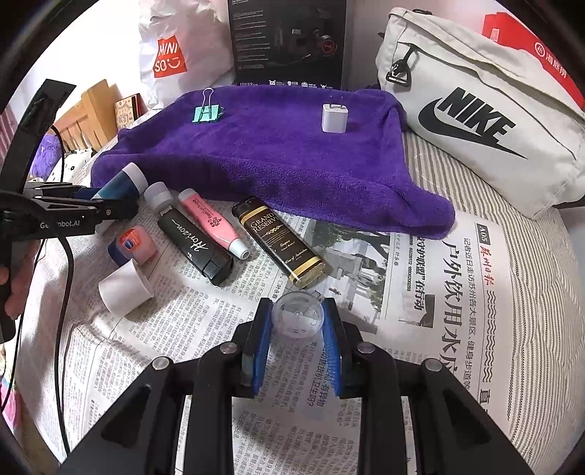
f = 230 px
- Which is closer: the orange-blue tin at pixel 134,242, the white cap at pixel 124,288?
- the white cap
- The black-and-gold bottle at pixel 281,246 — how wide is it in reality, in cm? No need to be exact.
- 2 cm
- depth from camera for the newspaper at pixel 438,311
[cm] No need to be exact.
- 12 cm
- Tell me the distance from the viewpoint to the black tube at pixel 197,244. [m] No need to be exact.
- 0.14 m
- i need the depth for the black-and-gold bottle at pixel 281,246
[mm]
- 141 mm
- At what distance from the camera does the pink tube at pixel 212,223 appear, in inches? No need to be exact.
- 6 in
